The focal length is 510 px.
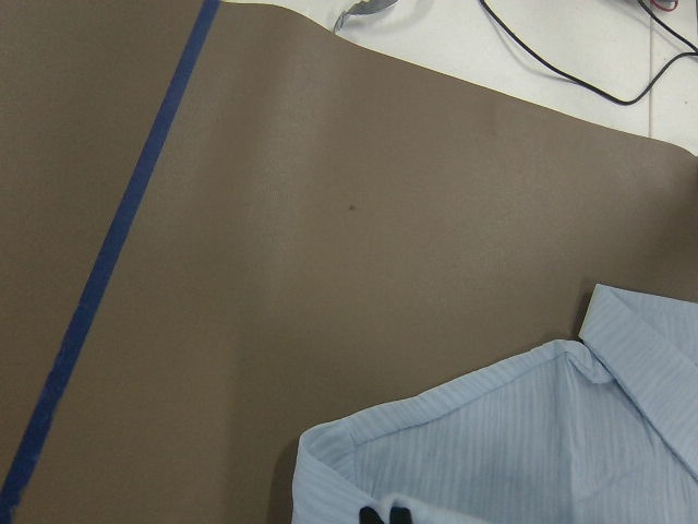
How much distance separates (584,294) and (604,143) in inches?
4.57

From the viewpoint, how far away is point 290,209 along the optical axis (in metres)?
0.297

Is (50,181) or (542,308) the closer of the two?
(50,181)

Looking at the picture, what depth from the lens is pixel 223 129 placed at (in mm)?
303

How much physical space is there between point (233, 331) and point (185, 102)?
0.142 meters

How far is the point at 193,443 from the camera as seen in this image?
0.249 m

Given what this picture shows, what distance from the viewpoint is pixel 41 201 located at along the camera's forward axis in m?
0.268

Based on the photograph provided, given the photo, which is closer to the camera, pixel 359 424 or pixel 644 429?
pixel 359 424

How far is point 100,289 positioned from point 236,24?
0.617 feet

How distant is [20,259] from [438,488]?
0.246 m

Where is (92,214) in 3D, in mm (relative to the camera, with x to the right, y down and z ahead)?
(-138, -27, 272)

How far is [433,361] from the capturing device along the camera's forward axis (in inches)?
11.28

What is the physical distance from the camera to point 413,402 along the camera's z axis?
10.83 inches

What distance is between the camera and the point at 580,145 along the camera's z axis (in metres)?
0.354

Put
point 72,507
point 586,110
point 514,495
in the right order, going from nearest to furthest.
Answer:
point 72,507, point 514,495, point 586,110

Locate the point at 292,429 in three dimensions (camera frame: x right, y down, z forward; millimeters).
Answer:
(-29, 84, 261)

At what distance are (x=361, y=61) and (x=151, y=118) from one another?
0.140 metres

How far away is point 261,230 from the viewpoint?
0.948 ft

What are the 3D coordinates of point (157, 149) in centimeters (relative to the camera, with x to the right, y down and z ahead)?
(-11.0, -6.7, 29.1)

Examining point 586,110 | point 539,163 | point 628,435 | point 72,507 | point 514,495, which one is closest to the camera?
point 72,507

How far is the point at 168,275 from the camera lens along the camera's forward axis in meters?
0.271

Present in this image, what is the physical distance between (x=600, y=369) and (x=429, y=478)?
12.1 centimetres

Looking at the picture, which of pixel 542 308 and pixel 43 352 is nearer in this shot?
pixel 43 352
